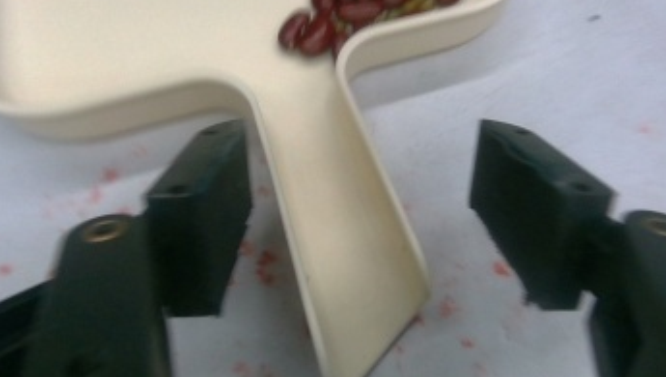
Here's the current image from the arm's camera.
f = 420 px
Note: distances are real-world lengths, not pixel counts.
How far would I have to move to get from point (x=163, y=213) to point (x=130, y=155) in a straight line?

Roughly 6.5 centimetres

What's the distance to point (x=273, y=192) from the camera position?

Roughly 11.9 centimetres

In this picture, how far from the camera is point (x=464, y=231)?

Roughly 11.4 centimetres

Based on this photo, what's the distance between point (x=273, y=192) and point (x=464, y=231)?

Roughly 5.4 centimetres

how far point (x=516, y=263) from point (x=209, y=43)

Roughly 11.5 centimetres

